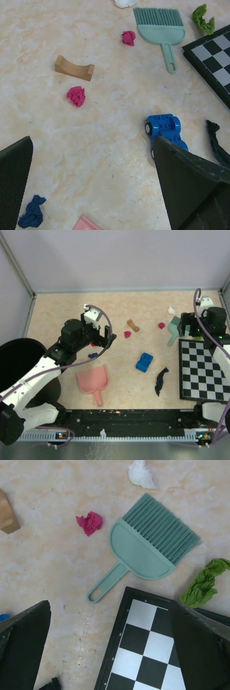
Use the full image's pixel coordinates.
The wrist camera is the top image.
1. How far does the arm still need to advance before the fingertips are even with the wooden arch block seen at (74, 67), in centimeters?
26.7cm.
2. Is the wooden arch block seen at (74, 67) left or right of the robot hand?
Left.
